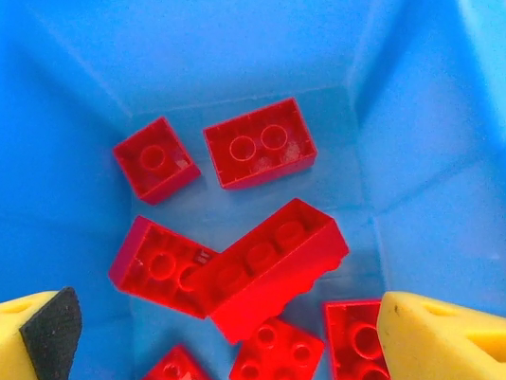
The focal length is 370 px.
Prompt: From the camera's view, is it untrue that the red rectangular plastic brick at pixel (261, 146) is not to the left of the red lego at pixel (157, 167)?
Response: no

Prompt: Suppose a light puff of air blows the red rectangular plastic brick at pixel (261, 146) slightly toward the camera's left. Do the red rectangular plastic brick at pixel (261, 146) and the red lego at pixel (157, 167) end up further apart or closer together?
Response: closer together

